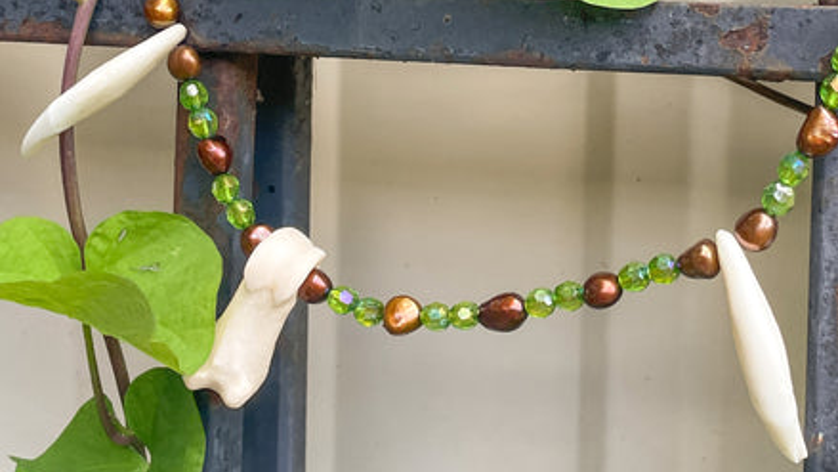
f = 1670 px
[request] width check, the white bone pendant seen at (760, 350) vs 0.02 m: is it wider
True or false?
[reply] false
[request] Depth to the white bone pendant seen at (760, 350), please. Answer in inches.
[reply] 14 in.
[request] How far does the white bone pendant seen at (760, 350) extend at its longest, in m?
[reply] Somewhere around 0.05 m.
